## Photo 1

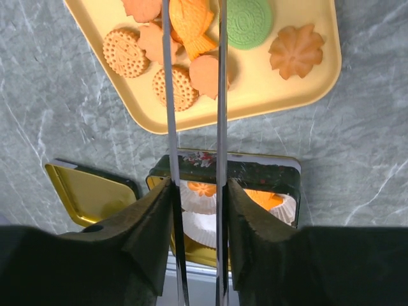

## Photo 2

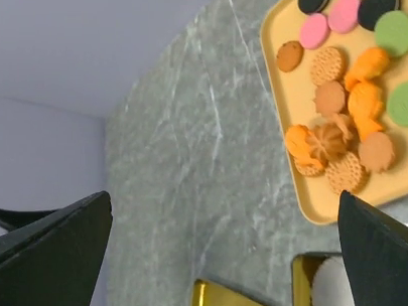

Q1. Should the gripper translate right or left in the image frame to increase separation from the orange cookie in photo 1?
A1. Right

